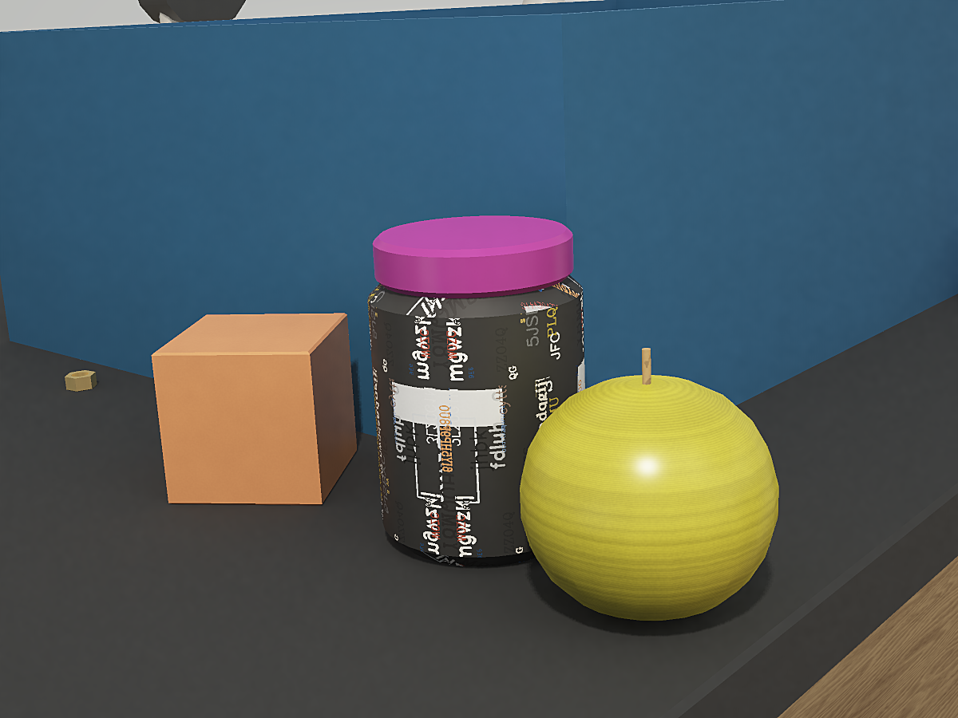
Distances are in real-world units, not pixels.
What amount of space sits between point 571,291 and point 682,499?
92 millimetres

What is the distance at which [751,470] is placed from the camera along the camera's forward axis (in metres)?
0.350

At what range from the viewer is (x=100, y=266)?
65.4 cm

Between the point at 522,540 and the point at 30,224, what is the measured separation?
15.73 inches

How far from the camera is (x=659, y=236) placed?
1.632 feet

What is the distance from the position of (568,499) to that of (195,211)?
1.002ft

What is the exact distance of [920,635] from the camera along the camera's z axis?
224.4 cm

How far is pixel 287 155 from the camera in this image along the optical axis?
54.0cm

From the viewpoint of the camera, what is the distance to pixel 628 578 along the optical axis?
1.134ft

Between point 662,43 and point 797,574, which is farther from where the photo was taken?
point 662,43

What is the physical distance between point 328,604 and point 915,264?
0.428m

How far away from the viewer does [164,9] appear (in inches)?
38.62

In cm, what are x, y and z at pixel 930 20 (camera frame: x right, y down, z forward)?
(23.1, -17.4, 66.0)

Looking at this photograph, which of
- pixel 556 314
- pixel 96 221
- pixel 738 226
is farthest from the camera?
pixel 96 221

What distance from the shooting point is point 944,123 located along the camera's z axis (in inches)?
27.31

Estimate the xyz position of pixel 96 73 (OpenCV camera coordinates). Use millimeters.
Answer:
(-183, -137, 616)

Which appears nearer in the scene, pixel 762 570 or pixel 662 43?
pixel 762 570
